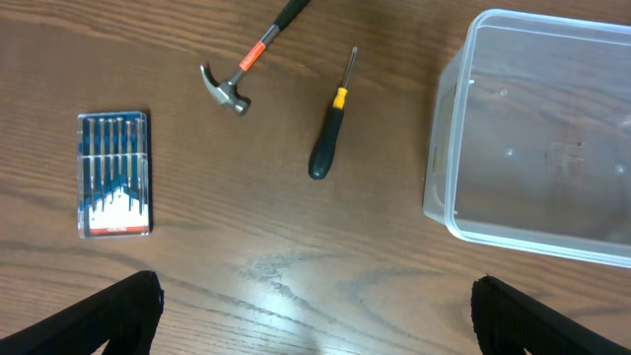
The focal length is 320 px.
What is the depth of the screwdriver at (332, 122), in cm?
35.1
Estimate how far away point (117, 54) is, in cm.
35.2
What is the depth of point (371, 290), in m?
0.336
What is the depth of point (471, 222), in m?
0.338
